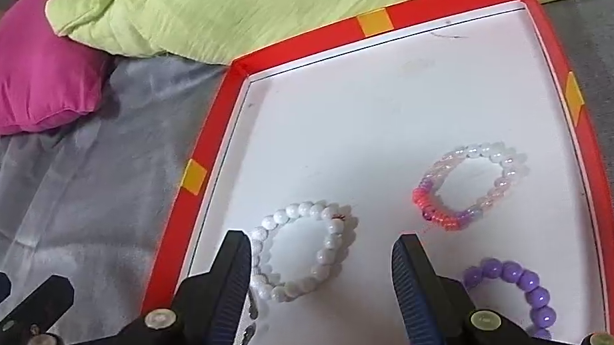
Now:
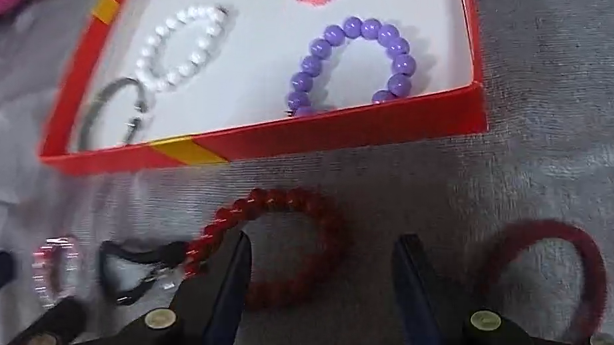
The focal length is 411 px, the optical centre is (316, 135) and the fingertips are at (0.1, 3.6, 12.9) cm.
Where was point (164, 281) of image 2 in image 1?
out of view
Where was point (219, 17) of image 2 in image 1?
[337, 226]
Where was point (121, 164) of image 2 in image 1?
out of view
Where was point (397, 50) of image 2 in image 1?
[539, 303]
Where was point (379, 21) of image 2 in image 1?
[519, 266]
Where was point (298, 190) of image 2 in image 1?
out of view
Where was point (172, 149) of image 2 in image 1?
out of view
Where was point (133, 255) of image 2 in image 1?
out of view
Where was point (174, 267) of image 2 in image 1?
out of view
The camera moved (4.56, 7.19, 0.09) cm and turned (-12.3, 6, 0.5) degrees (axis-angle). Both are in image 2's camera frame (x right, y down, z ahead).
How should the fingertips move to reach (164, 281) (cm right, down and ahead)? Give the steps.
In image 1: out of view, so can't triangulate
Depth ≈ 17.2 cm
Right of the camera ≈ -7.0 cm
Down from the camera ≈ 6.7 cm
From the fingertips = (right, down, depth) − fingertips = (-7.0, 6.7, 17.2) − (0.1, 3.6, 12.9) = (-7.1, 3.1, 4.3) cm
Is that point where the fingertips would close? no
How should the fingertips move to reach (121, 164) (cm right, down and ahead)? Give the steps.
In image 1: out of view, so can't triangulate
Depth ≈ 20.8 cm
Right of the camera ≈ -10.7 cm
Down from the camera ≈ 1.6 cm
From the fingertips = (right, down, depth) − fingertips = (-10.7, 1.6, 20.8) − (0.1, 3.6, 12.9) = (-10.8, -2.0, 7.9) cm
Is that point where the fingertips would close? no
